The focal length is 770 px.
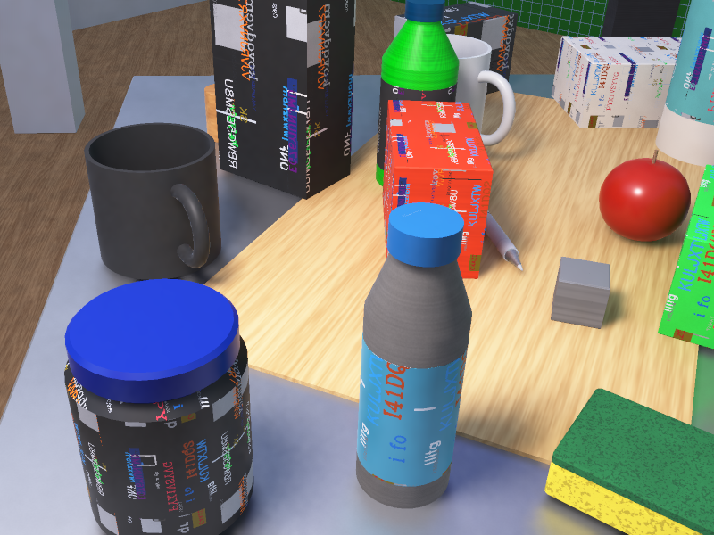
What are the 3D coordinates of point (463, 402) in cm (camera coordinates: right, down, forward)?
(5.9, 7.4, 42.3)

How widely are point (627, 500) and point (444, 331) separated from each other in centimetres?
11.9

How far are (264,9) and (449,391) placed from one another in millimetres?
355

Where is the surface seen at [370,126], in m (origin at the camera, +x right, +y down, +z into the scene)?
(0.014, -0.142, 0.775)

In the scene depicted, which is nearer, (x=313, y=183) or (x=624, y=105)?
(x=313, y=183)

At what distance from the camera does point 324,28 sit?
1.865 feet

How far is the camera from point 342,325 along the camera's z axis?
1.577 ft

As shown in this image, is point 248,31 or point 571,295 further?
point 248,31

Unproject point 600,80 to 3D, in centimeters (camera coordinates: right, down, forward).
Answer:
(23.8, -18.3, 75.6)

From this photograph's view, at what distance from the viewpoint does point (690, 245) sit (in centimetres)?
44.9

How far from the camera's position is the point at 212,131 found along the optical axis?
0.721 m

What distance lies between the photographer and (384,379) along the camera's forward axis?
1.072 ft

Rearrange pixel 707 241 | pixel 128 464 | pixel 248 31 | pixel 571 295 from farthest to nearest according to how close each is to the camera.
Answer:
1. pixel 248 31
2. pixel 571 295
3. pixel 707 241
4. pixel 128 464

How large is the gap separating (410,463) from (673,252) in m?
0.325

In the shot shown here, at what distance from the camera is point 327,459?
0.387m

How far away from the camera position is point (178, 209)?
19.53 inches

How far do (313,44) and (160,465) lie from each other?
0.358 metres

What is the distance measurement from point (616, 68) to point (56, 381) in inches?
23.15

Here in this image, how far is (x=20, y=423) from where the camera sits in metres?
0.401

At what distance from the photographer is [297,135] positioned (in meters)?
0.600

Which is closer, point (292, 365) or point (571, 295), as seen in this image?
point (292, 365)

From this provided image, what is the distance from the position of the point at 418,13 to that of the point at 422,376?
0.351m

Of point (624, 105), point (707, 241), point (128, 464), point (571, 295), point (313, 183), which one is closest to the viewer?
point (128, 464)
